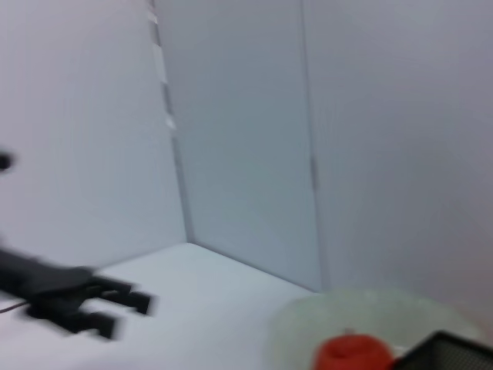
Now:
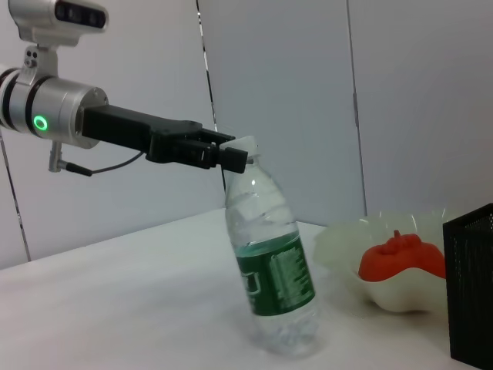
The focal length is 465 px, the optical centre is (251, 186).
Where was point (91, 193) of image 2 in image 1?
[29, 230]
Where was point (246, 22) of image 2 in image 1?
[197, 57]
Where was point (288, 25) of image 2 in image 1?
[238, 70]
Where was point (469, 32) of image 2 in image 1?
[415, 120]
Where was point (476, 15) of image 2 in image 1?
[422, 104]
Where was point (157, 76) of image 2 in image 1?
[102, 104]
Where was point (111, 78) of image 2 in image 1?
[51, 108]
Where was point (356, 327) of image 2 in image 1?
out of view
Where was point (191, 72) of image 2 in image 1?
[140, 98]
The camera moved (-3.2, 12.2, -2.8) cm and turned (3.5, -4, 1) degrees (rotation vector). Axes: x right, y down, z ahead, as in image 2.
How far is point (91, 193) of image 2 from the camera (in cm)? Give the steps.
Same point in image 1: (29, 230)
Lens distortion: small
Corrected for the turn = (29, 230) rotated by (-3.5, 4, -1) degrees = (67, 261)
Disparity in y = 261 − 193 = 68 px
Pixels from centre = 261 − 186 = 75 px
Depth = (focal length × move down − pixels from centre × move ahead) / disparity = (465 × 12.2 − 75 × (-2.8)) / 68 = (5673 − (-210)) / 68 = 5883 / 68 = 86.5 cm
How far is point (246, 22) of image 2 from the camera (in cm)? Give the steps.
Same point in image 1: (197, 57)
Lens distortion: small
Corrected for the turn = (197, 57) rotated by (-3.5, 4, -1) degrees = (228, 88)
Disparity in y = 88 − 22 = 66 px
Pixels from centre = 88 − 186 = -98 px
Depth = (focal length × move down − pixels from centre × move ahead) / disparity = (465 × 12.2 − (-98) × (-2.8)) / 66 = (5673 − 274.4) / 66 = 5398.6 / 66 = 81.8 cm
